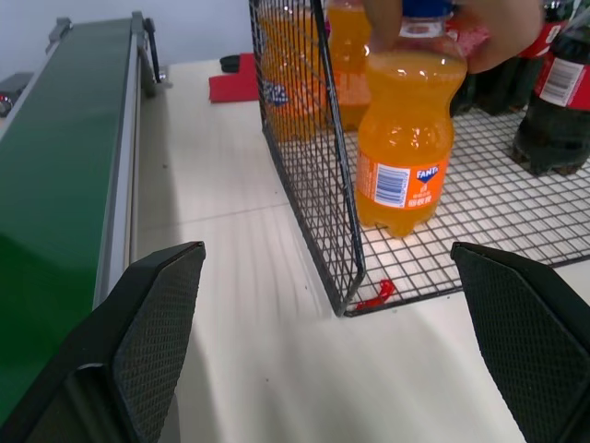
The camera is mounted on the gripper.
**Question:** What's the depth of the surface at (321, 292) in this frame? Measure in cm.
**Answer:** 23.9

**Question:** How much is the distance from the surface at (449, 413) to the surface at (438, 277)? Measure in cm.
**Answer:** 8.9

**Question:** In terms of distance from the camera, by what margin does the surface at (427, 16) exceed the surface at (529, 366)? Measure in cm.
**Answer:** 11.7

**Question:** How far apart are the surface at (493, 230) and the bottle at (406, 149) in real space, point to point? Measure in cm.
**Answer:** 10.8

